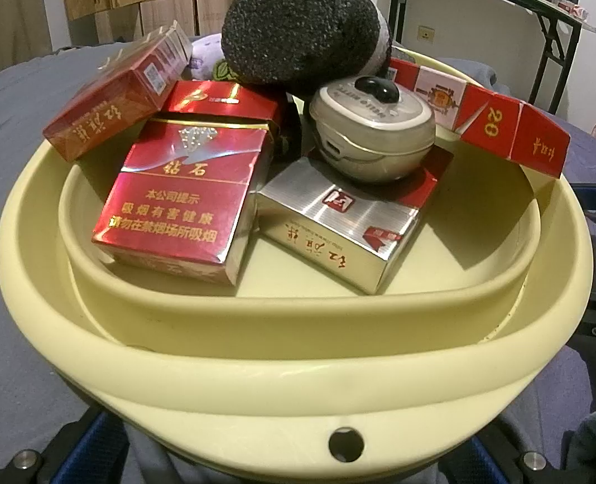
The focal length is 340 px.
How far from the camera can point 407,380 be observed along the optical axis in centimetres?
6.0

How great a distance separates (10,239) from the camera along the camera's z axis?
0.09m

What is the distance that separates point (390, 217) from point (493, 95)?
62mm

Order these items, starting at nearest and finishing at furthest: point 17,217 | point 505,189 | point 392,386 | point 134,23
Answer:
point 392,386
point 17,217
point 505,189
point 134,23

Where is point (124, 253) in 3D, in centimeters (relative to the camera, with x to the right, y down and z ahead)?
(-5.9, 0.3, 10.7)

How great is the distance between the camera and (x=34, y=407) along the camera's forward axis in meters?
0.09

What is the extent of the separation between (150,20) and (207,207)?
1.77 m

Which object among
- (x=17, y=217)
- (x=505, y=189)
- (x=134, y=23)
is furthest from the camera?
(x=134, y=23)

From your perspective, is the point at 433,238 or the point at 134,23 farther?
the point at 134,23

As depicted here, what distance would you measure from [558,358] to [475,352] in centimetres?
10.0

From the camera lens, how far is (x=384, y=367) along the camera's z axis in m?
0.06

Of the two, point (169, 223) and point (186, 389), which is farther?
point (169, 223)

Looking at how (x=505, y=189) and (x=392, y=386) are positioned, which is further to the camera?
(x=505, y=189)

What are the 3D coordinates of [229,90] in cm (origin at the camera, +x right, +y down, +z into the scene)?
(-2.8, -6.5, 13.4)

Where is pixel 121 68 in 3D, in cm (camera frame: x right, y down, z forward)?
(-7.0, -7.5, 11.5)

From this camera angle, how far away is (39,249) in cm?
10.3

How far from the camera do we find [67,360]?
6.4 cm

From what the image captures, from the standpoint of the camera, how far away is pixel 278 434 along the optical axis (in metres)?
0.06

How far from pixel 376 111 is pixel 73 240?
11.4 cm

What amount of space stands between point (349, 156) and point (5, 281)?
0.12 meters

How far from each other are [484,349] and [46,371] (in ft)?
0.46

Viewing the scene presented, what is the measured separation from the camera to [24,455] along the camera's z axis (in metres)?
0.05

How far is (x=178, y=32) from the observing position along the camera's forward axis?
146 mm
